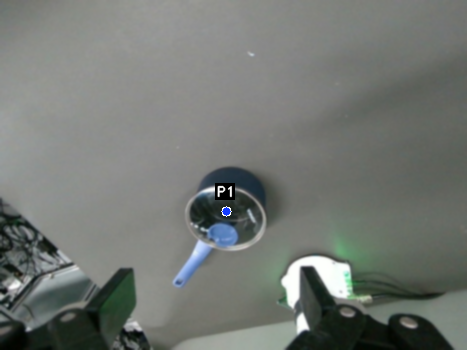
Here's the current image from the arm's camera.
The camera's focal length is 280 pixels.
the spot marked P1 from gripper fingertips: 41.0cm
